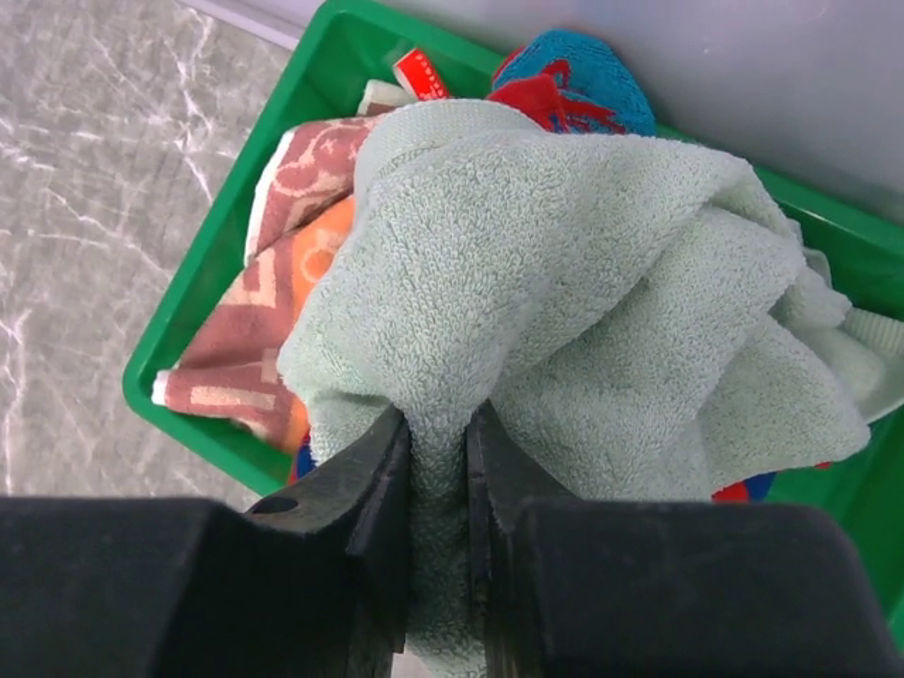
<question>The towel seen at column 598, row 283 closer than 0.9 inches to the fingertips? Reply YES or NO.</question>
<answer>NO</answer>
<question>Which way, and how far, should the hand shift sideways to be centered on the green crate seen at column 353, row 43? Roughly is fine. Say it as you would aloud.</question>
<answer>two inches to the left</answer>
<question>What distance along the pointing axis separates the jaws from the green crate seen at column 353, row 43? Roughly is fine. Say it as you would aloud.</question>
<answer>nine inches</answer>
